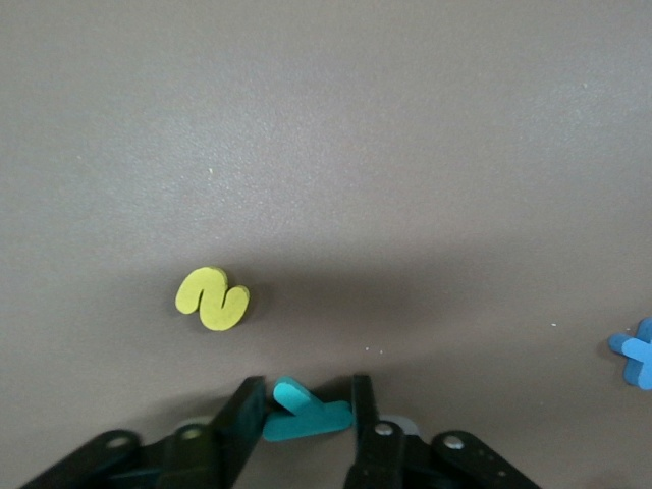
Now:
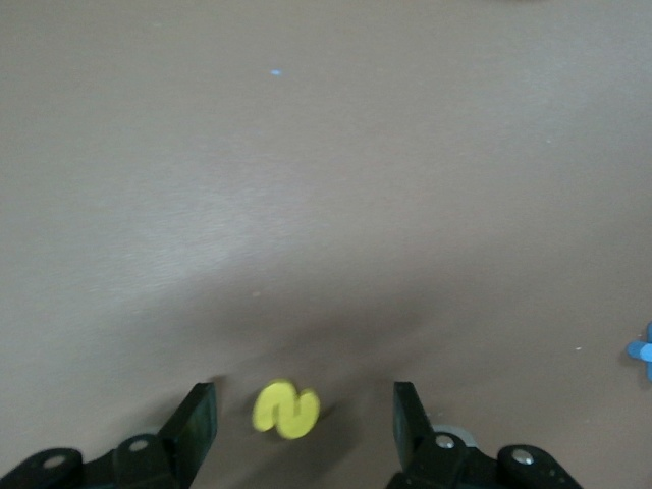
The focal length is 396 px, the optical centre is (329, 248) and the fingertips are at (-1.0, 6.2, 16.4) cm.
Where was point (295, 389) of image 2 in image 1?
[226, 279]
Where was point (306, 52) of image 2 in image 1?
out of view
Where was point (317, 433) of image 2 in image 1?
[243, 334]
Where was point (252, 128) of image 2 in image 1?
out of view
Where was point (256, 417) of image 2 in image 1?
[179, 296]
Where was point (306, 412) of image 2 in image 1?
[233, 306]
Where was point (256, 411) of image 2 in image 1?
[181, 290]
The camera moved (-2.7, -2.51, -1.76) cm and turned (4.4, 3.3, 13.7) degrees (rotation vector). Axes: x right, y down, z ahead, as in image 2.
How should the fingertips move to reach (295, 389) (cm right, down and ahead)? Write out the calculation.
Same point in image 1: (226, 279)
Lens distortion: small
With the camera's turn undone = (226, 279) rotated by (-4.4, -3.3, -13.7) degrees = (214, 337)
Disparity in x = 214 − 295 = -81 px
Pixels from centre = 214 − 329 = -115 px
Depth = (focal length × move right − pixels from centre × move ahead) / disparity = (396 × (-2.7) − (-115) × (-1.76)) / (-81) = (-1069.2 − 202.4) / (-81) = -1271.6 / (-81) = 15.7 cm
Right of the camera = (x − centre x) × depth / focal length = (295 − 329) × 15.7 / 396 = -1.3 cm
Down from the camera = (y − centre y) × depth / focal length = (389 − 248) × 15.7 / 396 = 5.6 cm
Offset = (right, down, depth) − fingertips = (-1.3, 5.6, 15.7) − (-1.0, 6.2, 16.4) = (-0.3, -0.6, -0.7) cm
Would closing now pinch that exact spot? yes
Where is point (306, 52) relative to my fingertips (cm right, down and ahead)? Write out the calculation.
Same point in image 1: out of view, so can't triangulate
Depth by eye ≈ 17.6 cm
Right of the camera = (x − centre x) × depth / focal length = (306 − 329) × 17.6 / 396 = -1.0 cm
Down from the camera = (y − centre y) × depth / focal length = (52 − 248) × 17.6 / 396 = -8.7 cm
Offset = (right, down, depth) − fingertips = (-1.0, -8.7, 17.6) − (-1.0, 6.2, 16.4) = (0.0, -14.9, 1.2) cm
Would closing now pinch that exact spot? no
